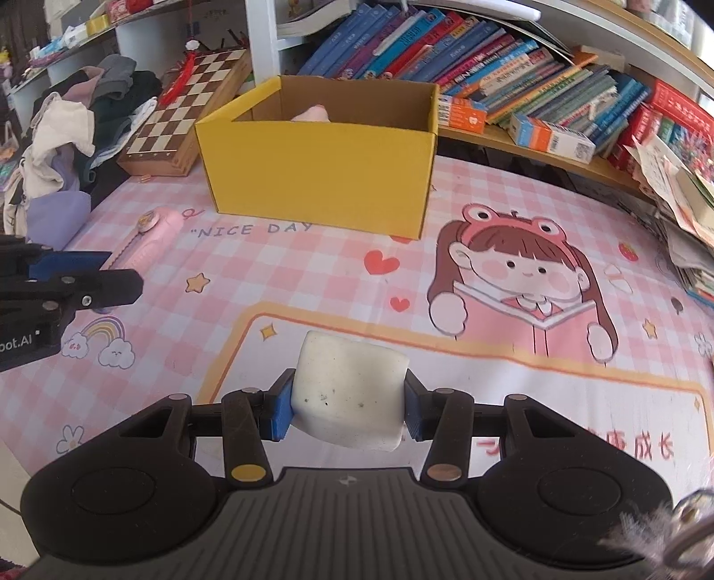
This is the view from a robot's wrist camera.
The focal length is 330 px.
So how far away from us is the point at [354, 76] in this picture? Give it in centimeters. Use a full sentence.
The distance between the lens and the point at [354, 76] is 49 cm.
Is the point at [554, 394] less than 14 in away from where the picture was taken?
yep
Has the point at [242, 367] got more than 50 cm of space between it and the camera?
nope
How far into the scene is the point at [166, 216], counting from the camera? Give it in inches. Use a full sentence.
Along the camera's viewing axis, the point at [166, 216] is 6 in out.
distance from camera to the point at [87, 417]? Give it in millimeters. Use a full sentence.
In this image, the depth of the point at [87, 417] is roughly 205 mm.
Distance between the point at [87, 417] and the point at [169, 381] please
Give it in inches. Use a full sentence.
Between the point at [87, 417] and the point at [169, 381], the distance is 4 in.
